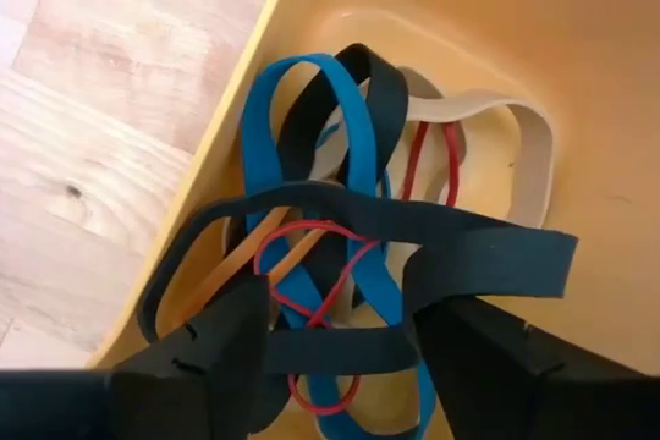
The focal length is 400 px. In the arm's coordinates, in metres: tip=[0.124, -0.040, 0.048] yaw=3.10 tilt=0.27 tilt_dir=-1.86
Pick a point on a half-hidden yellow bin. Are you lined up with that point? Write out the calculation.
Half-hidden yellow bin: at (588, 56)
Where the gripper would land: (327, 267)
Offset right in the image ≈ 0.090 m
Offset up in the image ≈ 0.073 m
Image right, in the arm's axes = (cos(yaw), sin(yaw)) = (cos(3.10), sin(3.10)) = (-0.999, 0.042)
Image up, in the arm's axes = (-sin(yaw), cos(yaw)) = (-0.042, -0.999)
Move = offset right * image right + offset up * image up = 0.090 * (-0.999, 0.042) + 0.073 * (-0.042, -0.999) = (-0.093, -0.069) m
Target = tip + move = (0.124, -0.040) + (-0.093, -0.069) = (0.031, -0.109) m
Distance to move = sqrt((-0.093)^2 + (-0.069)^2) = 0.116 m
Lined up (within 0.02 m)? 0.116 >= 0.02, so no
